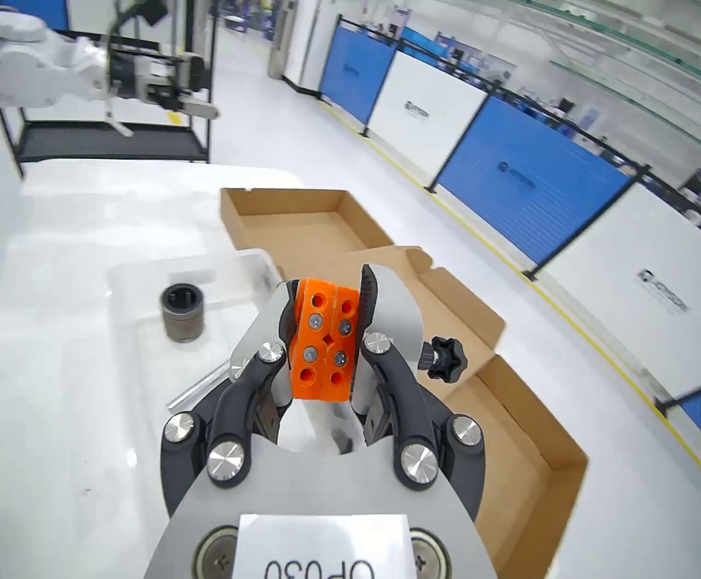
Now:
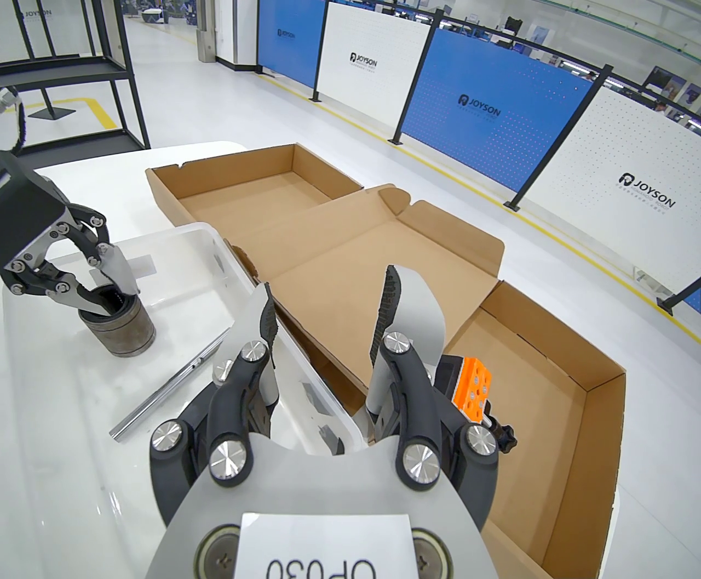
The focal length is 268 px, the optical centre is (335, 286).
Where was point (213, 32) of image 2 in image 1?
[286, 53]
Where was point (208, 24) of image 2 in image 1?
[283, 44]
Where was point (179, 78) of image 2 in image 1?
[248, 89]
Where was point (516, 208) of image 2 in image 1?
[533, 279]
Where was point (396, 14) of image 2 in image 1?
[456, 75]
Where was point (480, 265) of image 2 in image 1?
[481, 336]
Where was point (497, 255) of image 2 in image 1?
[497, 332]
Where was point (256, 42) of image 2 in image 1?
[322, 71]
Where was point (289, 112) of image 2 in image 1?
[339, 141]
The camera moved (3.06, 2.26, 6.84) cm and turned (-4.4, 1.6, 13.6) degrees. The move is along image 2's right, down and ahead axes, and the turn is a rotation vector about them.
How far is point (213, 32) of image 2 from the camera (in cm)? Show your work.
Same point in image 1: (286, 53)
Lens distortion: too large to triangulate
Estimated depth ≈ 356.1 cm
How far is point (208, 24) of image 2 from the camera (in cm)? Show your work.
Same point in image 1: (283, 44)
Lens distortion: too large to triangulate
Estimated depth ≈ 346.7 cm
